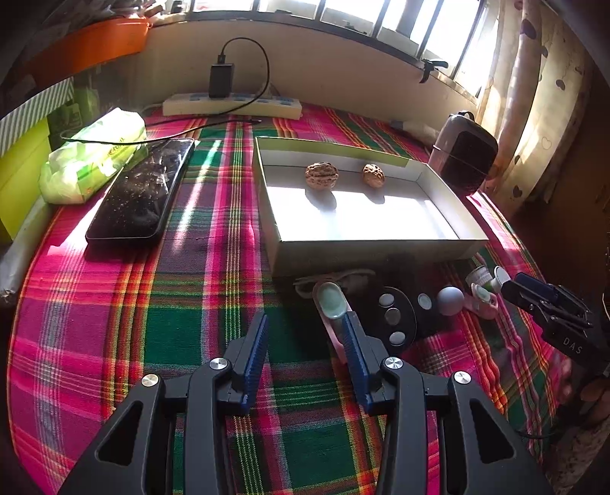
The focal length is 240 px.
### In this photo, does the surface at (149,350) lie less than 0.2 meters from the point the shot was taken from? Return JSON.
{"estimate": true}

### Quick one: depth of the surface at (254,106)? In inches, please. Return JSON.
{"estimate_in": 13.3}

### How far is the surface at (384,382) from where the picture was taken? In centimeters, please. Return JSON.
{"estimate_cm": 7.2}

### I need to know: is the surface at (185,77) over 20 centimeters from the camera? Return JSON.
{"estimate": true}

